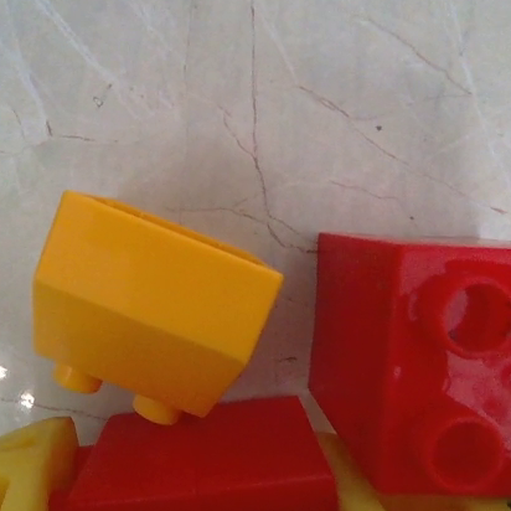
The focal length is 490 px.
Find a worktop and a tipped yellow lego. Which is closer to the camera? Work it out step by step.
Worktop: at (175, 71), depth ≈ 9.2 cm
Tipped yellow lego: at (150, 300), depth ≈ 6.5 cm
Compare the depths: 6.5 < 9.2
Closer to the camera: tipped yellow lego
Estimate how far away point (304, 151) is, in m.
0.093
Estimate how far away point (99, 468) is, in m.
0.072
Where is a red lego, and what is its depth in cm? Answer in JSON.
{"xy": [200, 499], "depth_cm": 6.4}
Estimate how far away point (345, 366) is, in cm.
7.5
